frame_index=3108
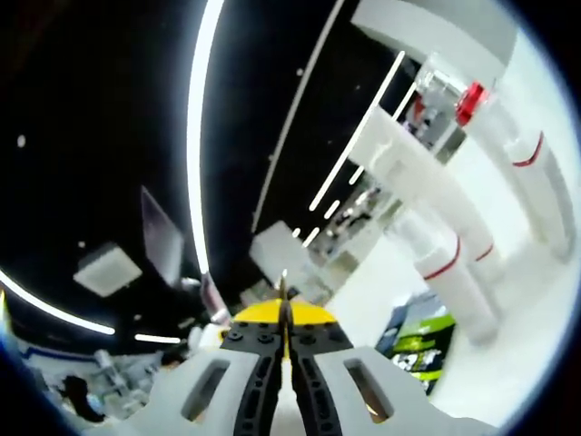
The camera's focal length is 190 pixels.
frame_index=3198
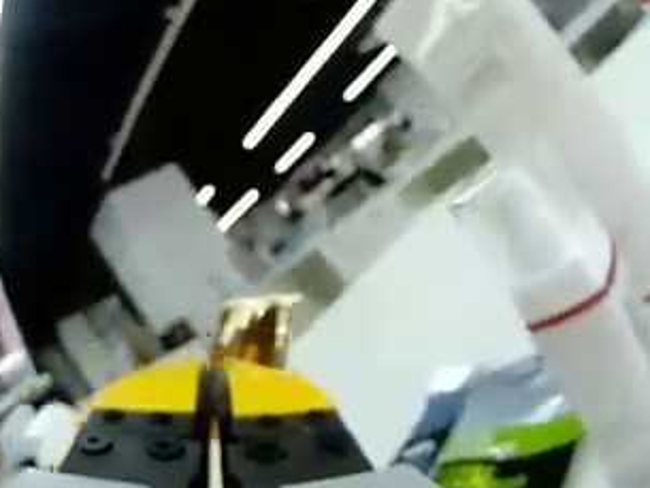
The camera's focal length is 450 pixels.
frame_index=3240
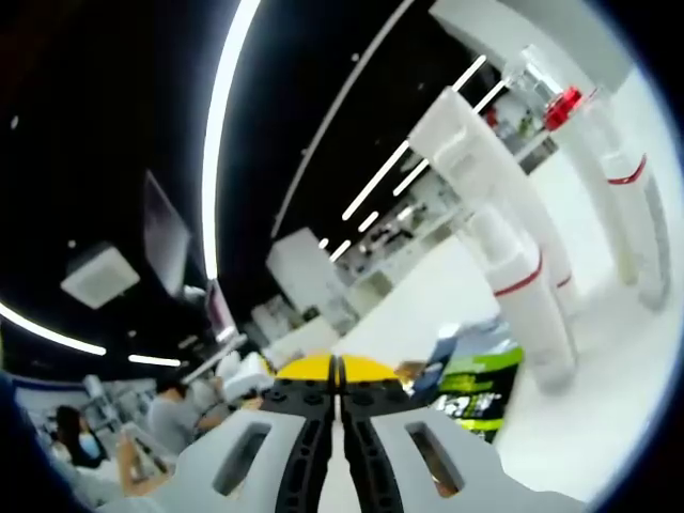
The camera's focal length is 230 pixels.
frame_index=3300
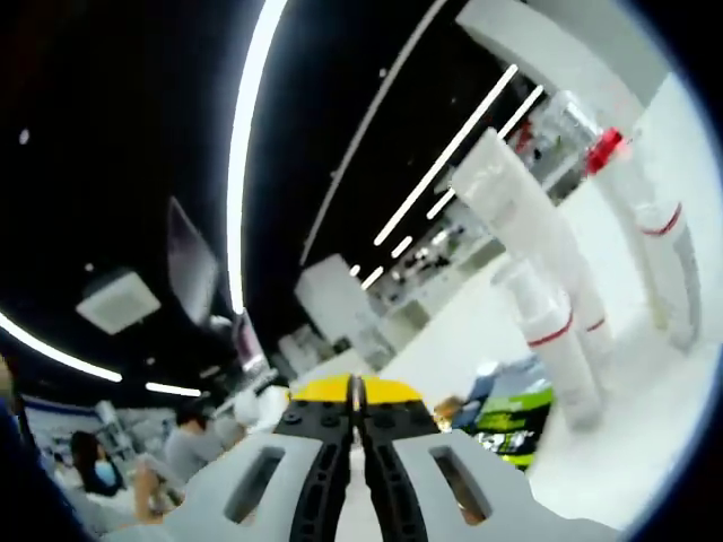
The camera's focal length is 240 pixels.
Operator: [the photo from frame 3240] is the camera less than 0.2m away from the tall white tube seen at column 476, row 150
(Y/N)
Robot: Y.
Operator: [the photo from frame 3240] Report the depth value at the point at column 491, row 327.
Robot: 0.2m.
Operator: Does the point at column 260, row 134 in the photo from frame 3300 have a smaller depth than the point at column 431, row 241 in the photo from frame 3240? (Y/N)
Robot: Y.
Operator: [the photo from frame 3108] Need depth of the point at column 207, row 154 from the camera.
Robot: 2.3m.
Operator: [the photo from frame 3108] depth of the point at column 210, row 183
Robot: 2.7m.
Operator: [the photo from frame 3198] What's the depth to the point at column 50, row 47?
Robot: 2.3m.
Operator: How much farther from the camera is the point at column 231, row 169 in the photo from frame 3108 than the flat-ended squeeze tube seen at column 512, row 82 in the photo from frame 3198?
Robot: 2.7m.
